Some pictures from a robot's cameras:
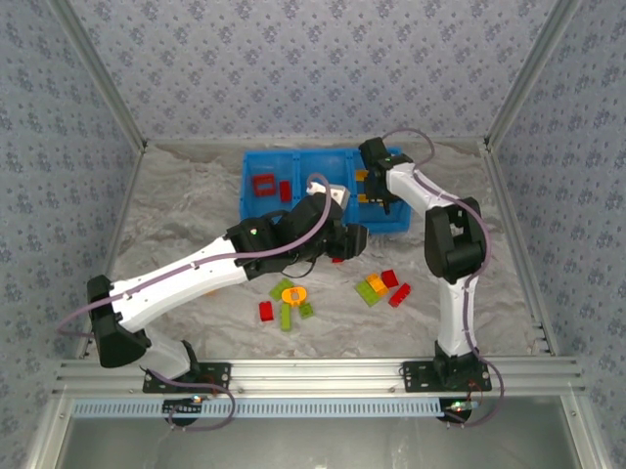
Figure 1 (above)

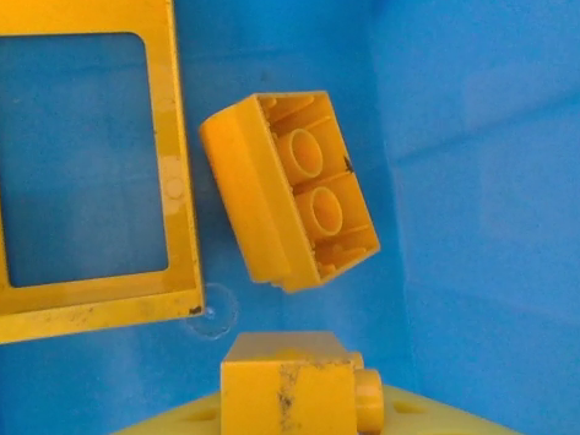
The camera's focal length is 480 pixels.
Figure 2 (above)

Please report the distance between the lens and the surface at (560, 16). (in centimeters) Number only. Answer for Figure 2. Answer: 7.7
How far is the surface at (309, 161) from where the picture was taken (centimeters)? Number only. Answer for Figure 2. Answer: 12.7
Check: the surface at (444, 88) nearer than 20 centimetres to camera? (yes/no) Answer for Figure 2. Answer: yes
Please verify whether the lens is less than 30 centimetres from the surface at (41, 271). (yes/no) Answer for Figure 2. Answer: yes
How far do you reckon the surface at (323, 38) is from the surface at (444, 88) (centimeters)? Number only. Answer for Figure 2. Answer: 5.2
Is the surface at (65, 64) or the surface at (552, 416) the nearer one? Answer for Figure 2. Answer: surface at (552, 416)
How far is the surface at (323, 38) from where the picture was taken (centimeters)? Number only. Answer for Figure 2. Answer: 15.0
